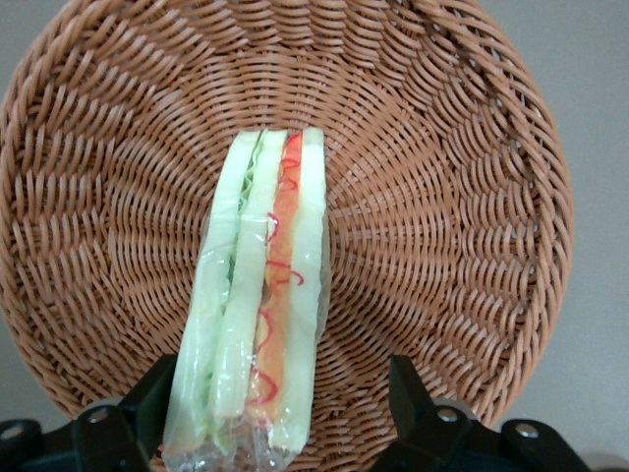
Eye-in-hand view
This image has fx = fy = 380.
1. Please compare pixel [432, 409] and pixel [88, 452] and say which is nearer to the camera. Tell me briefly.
Pixel [88, 452] is the nearer one.
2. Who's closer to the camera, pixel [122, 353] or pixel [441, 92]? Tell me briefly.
That would be pixel [441, 92].
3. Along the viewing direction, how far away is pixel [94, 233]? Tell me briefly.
Roughly 0.236 metres.
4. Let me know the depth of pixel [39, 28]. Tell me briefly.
It's 0.229 metres away.
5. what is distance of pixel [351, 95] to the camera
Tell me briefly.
Close to 0.214 metres.
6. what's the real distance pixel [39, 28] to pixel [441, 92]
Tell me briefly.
Straight line: 0.239 metres.
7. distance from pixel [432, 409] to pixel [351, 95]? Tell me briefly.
approx 0.167 metres
